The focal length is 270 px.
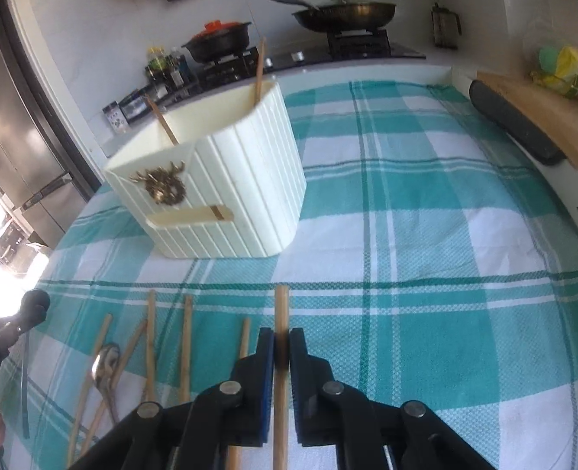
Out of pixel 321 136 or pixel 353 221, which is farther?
pixel 321 136

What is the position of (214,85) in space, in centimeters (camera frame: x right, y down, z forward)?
(-21.5, -45.8, 69.1)

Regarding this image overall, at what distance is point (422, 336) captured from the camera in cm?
15.6

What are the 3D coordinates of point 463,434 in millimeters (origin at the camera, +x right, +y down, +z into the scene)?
(109, 115, 100)

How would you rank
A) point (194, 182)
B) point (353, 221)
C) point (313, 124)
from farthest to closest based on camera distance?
1. point (313, 124)
2. point (353, 221)
3. point (194, 182)

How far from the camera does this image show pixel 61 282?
31.8 centimetres

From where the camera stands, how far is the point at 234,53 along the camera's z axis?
0.726 meters

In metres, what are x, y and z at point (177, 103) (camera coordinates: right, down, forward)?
(-0.324, -0.402, 0.678)

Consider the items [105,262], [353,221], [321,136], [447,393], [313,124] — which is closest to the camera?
[447,393]

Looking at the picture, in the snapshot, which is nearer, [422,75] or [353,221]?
[353,221]

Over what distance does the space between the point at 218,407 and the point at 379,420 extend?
4.5cm

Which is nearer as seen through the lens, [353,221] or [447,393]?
[447,393]

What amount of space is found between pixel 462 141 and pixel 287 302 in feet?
1.135

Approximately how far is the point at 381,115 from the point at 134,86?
975mm

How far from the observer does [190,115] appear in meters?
0.267

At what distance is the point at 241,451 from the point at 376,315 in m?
0.134

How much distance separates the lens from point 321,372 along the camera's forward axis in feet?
0.259

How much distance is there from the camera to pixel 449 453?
3.9cm

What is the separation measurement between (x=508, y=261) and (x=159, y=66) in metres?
1.259

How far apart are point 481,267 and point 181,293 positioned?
0.882 feet

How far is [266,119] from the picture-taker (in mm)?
186

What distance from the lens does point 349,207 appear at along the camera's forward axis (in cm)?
25.8

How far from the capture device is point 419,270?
0.628 feet
